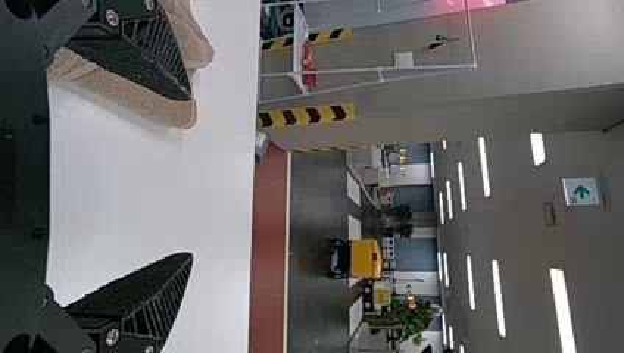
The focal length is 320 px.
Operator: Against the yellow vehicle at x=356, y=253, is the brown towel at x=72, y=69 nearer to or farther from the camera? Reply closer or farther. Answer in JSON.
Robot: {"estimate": "closer"}
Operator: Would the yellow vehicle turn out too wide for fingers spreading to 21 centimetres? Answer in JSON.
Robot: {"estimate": true}
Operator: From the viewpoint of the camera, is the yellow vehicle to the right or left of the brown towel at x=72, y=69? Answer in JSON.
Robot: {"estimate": "right"}
